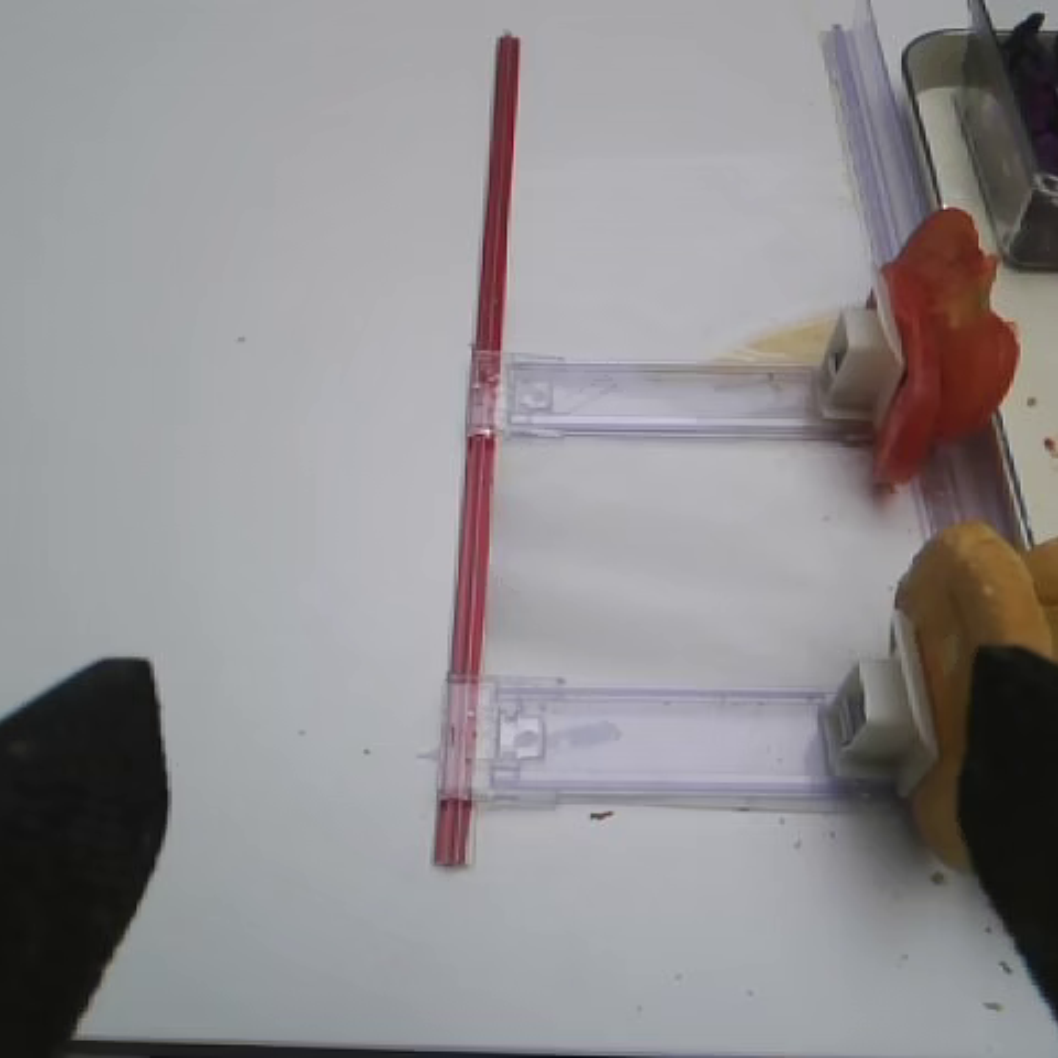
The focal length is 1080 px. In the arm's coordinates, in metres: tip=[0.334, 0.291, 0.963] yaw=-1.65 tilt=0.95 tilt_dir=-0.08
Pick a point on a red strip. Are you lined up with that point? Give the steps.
Red strip: at (470, 611)
Going straight down, the gripper lands at: (549, 1001)
Error right in the image ≈ -0.026 m
Error up in the image ≈ 0.118 m
Image right, in the arm's axes = (cos(yaw), sin(yaw)) = (cos(-1.65), sin(-1.65)) = (-0.079, -0.997)
Image up, in the arm's axes = (-sin(yaw), cos(yaw)) = (0.997, -0.079)
Move = error right * image right + error up * image up = -0.026 * (-0.079, -0.997) + 0.118 * (0.997, -0.079) = (0.120, 0.017) m
Goal = tip + move = (0.334, 0.291) + (0.120, 0.017) = (0.454, 0.308) m
Length of the move = sqrt(0.120^2 + 0.017^2) = 0.121 m
Lined up (within 0.02 m)? 0.121 >= 0.02, so no
